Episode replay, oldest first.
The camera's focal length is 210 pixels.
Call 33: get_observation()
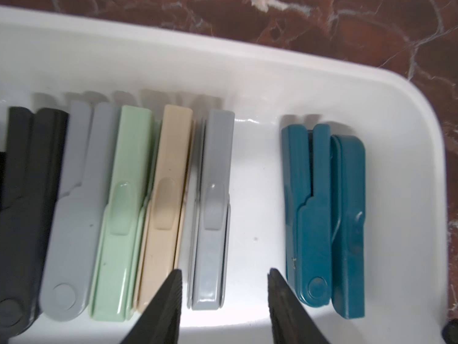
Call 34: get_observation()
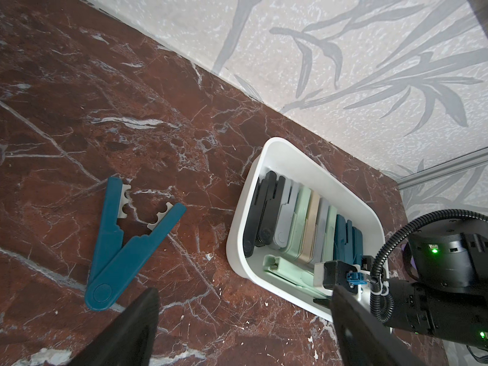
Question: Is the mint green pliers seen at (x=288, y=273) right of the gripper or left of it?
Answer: Right

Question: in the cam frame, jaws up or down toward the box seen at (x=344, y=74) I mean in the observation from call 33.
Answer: Up

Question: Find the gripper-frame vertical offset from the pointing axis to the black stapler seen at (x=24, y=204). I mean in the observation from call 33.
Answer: Up by 5 millimetres

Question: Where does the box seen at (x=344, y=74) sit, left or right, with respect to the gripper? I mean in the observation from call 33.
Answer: Right

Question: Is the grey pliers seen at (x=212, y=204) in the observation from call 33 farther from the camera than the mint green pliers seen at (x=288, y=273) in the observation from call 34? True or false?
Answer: False

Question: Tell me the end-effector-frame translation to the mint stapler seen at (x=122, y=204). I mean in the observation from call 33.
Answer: Left by 69 millimetres / up by 2 millimetres / forward by 51 millimetres

